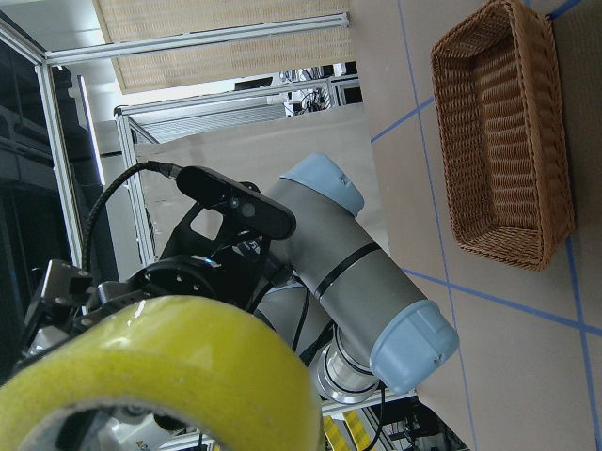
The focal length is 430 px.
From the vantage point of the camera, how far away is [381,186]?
1362 millimetres

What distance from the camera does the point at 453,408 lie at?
111.3cm

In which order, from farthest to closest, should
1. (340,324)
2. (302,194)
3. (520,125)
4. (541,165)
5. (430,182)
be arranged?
(430,182) → (520,125) → (541,165) → (302,194) → (340,324)

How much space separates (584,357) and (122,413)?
642 mm

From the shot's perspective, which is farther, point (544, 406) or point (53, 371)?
point (544, 406)

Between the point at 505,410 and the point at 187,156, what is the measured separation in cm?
156.6

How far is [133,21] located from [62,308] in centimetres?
172.1

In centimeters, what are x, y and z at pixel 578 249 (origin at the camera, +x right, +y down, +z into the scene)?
(36.2, 3.3, 56.6)

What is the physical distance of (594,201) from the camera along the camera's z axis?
523 millimetres

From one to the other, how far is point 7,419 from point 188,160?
1.875 meters

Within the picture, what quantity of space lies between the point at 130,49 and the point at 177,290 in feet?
4.117

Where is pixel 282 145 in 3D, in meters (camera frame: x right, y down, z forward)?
(-0.084, -0.357, 1.961)

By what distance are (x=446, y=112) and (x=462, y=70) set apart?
69 millimetres

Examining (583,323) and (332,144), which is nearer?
(583,323)

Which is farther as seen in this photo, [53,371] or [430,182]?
[430,182]

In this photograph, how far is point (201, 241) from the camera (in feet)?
1.058

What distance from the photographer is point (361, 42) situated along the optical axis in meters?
1.283

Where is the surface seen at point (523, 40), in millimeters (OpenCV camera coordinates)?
(257, -212, 501)

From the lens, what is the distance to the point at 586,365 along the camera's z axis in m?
0.593

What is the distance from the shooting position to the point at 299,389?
16.2 cm

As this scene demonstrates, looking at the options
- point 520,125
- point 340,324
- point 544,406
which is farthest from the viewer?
point 544,406

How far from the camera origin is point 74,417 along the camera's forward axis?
0.140 meters

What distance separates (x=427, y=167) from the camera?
987 mm
